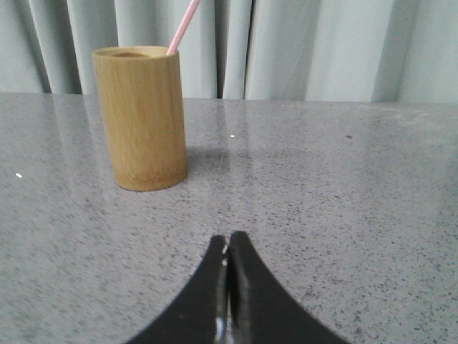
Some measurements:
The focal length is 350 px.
the pale pink chopstick gripper-relative location: Left by 4.6 cm / up by 7.1 cm / forward by 24.8 cm.
